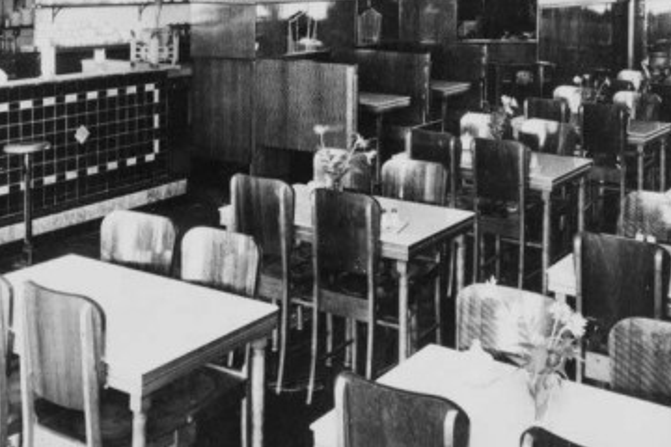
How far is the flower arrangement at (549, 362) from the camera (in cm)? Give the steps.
Edge pixels: (584, 318), (533, 408)
True size ≈ 28.7 cm
Apparent size = √((584 - 533)² + (408 - 318)²) = 103 px
Focal length ≈ 1010 px
Depth = focal length × true size / apparent size = 1010 × 28.7 / 103 = 281.4 cm
